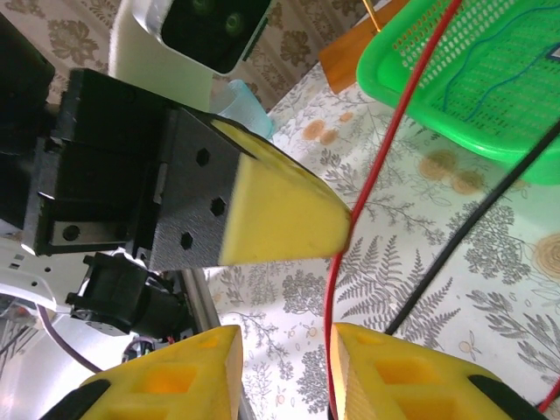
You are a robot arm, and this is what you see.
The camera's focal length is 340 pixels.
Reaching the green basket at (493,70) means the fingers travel 24 centimetres right, 5 centimetres up and 34 centimetres forward.
